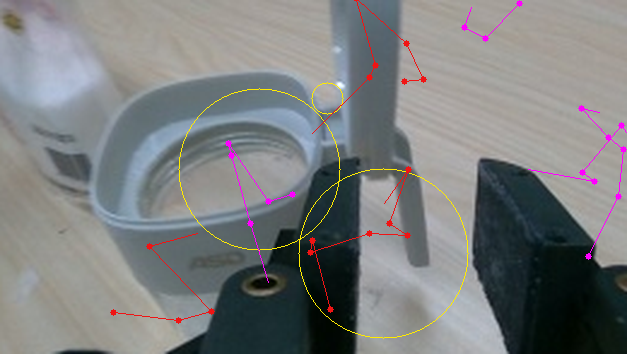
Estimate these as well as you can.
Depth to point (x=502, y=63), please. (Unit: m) roughly 0.363 meters
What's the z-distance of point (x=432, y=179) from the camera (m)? roughly 0.293 meters
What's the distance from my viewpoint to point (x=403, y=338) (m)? roughly 0.229 meters
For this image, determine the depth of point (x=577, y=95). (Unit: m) roughly 0.328 meters
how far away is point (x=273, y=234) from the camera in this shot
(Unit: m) roughly 0.161 meters
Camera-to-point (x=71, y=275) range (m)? roughly 0.283 meters
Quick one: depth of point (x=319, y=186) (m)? roughly 0.094 meters
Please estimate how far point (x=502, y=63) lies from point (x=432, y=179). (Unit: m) roughly 0.128 meters
